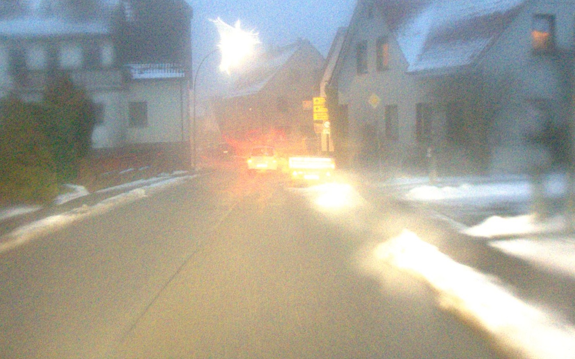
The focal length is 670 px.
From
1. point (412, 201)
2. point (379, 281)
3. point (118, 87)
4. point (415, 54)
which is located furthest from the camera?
point (118, 87)

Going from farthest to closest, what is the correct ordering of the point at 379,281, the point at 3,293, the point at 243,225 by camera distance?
the point at 243,225 → the point at 379,281 → the point at 3,293

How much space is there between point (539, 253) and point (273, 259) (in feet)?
11.5

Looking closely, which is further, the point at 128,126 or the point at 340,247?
the point at 128,126

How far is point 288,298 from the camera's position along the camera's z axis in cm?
682

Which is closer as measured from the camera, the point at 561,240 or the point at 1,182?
the point at 561,240

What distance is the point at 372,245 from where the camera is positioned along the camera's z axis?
10338 millimetres

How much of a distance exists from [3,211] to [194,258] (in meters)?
6.42

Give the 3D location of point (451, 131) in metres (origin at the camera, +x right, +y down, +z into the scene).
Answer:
(6.10, -1.69, 24.94)

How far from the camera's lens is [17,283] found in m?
7.36

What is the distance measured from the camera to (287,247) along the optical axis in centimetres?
1023

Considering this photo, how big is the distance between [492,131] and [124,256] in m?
17.9

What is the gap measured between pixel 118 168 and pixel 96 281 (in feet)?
51.3

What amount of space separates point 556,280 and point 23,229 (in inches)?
329

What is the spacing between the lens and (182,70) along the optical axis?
34.3 m

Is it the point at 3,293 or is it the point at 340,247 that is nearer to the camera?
the point at 3,293

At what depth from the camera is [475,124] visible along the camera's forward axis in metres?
23.9

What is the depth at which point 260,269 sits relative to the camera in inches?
328

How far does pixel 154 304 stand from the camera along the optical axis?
21.4 ft

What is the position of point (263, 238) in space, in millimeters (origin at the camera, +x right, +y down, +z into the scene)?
(-391, 924, 11005)

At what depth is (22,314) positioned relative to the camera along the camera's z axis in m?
6.10

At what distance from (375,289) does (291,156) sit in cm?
1752

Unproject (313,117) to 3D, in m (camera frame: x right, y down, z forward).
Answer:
(1.87, -4.27, 47.85)
